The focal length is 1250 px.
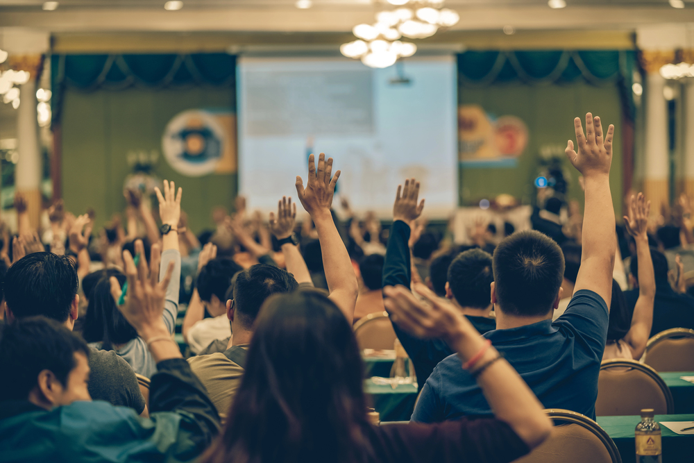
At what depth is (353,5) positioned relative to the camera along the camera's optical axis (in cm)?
2142

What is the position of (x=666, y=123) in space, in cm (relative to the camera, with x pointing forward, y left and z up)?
(2328, -596, 201)

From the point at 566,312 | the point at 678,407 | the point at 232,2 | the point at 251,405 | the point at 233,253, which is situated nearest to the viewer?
the point at 251,405

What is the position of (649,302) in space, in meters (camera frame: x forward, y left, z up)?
(5.69, -1.38, -0.33)

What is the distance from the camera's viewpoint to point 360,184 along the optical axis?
22.5 m

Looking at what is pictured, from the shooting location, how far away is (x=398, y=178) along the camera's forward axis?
22625 millimetres

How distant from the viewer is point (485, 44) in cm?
2327

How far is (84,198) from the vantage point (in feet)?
74.4

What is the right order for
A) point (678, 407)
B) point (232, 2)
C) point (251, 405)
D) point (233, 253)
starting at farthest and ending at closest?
point (232, 2) > point (233, 253) > point (678, 407) > point (251, 405)

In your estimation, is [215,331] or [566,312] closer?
[566,312]

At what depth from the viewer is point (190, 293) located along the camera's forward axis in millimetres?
9797

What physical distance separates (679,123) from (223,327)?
1910 centimetres

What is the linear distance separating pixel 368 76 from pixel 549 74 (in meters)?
3.59

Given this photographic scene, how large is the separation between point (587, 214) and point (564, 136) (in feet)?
68.2

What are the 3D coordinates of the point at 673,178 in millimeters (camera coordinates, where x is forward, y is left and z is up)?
(23969, -6269, 1026)

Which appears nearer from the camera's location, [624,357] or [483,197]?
[624,357]

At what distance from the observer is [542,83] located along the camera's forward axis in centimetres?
2400

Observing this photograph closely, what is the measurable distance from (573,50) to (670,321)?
17285 millimetres

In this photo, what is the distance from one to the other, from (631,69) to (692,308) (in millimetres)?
17516

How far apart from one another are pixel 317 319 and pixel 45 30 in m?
20.3

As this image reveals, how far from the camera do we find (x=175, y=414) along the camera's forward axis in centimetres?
244

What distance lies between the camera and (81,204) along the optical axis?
74.5 feet

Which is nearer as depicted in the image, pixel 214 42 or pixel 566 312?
pixel 566 312
